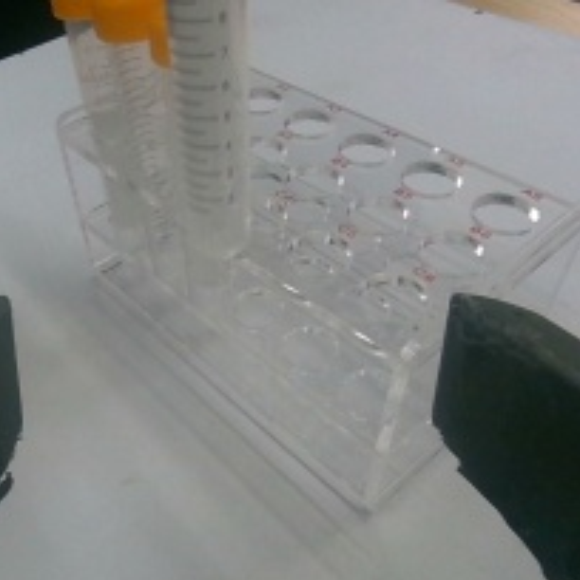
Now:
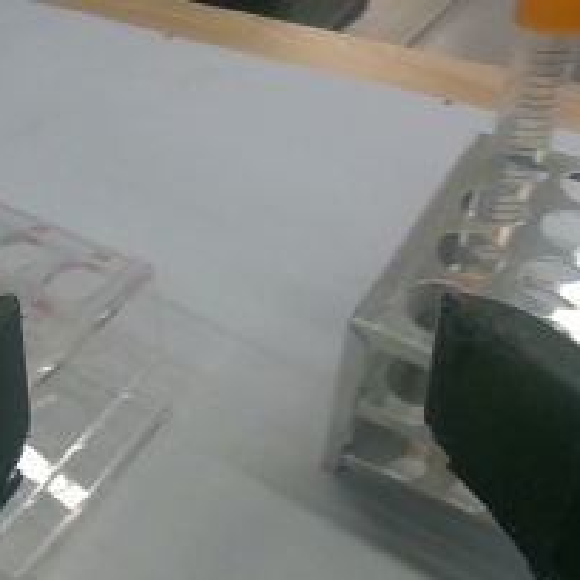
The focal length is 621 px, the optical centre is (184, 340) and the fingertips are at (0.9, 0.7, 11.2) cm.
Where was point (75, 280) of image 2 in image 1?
[505, 214]
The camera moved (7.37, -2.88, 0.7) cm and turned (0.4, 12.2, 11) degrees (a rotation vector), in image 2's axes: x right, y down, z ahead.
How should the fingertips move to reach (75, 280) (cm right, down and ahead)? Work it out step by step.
Match in image 1: (505, 214)
Lens distortion: small
With the camera's turn undone = (505, 214) rotated by (-0.4, -12.2, -11) degrees = (326, 186)
Shift in x = 326 - 75 = 251 px
Pixels from centre = 326 - 184 = 142 px
Depth = (focal length * move right - pixels from centre * move ahead) / shift = (621 * 7.37 - 142 * 0.7) / 251 = (4576.77 - 99.4) / 251 = 4477.37 / 251 = 17.8 cm
Right of the camera = (x - centre x) * depth / focal length = (75 - 184) * 17.8 / 621 = -3.1 cm
Down from the camera = (y - centre y) * depth / focal length = (280 - 340) * 17.8 / 621 = -1.7 cm
From the fingertips = (right, down, depth) - fingertips = (-3.1, -1.7, 17.8) - (0.9, 0.7, 11.2) = (-4.0, -2.4, 6.6) cm
Between the fingers? no
